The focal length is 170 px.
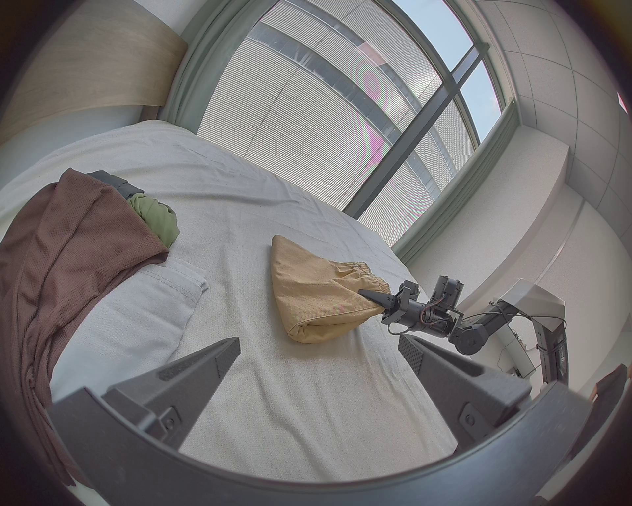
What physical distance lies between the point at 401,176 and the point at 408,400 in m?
1.58

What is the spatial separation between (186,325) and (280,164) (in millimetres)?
1191

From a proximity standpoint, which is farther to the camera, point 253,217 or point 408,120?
point 408,120

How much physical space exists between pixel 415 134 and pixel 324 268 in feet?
4.78

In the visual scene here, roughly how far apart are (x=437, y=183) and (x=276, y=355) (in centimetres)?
203.1

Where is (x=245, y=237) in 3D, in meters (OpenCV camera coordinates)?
(-0.166, -0.037, 0.382)

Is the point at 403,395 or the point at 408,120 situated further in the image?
the point at 408,120

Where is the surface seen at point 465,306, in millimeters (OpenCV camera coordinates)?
(1881, 669, 1656)

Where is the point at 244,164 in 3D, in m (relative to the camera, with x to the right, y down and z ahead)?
(-0.386, -0.478, 0.814)

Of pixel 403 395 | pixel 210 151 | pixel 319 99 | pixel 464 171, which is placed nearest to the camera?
pixel 403 395

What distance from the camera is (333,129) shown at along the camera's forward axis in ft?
3.46

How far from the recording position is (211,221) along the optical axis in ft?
1.14

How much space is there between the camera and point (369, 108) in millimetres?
1004

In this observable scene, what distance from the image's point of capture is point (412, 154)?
4.039 feet

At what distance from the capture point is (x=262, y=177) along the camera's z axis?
2.698 ft

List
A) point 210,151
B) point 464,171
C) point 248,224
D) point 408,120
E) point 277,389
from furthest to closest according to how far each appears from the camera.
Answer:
point 464,171, point 408,120, point 210,151, point 248,224, point 277,389

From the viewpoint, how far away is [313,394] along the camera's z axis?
0.21 meters

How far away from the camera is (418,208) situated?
1.62 metres

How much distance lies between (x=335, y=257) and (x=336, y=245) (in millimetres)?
106

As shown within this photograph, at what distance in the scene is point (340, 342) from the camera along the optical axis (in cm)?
31.9

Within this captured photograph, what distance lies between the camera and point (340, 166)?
1253mm

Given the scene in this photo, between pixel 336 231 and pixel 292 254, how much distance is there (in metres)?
0.49

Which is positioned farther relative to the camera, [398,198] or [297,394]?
[398,198]
